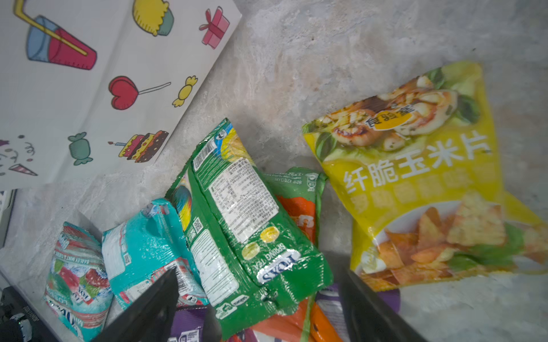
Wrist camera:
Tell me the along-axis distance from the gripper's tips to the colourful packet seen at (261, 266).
0.047 m
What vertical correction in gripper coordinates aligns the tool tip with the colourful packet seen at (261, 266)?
down 0.050 m
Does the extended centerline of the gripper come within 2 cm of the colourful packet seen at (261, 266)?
nope
